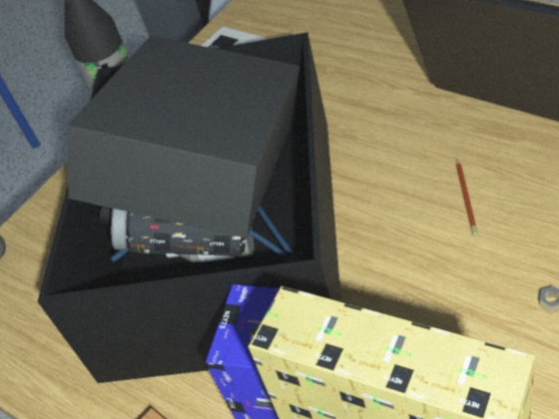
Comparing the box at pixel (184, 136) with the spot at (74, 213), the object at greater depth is the spot at (74, 213).
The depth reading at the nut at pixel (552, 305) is 33 in.
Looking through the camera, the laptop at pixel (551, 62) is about 37 in away.
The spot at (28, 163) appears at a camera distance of 90 in.
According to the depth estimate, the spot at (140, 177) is 30 in from the camera.
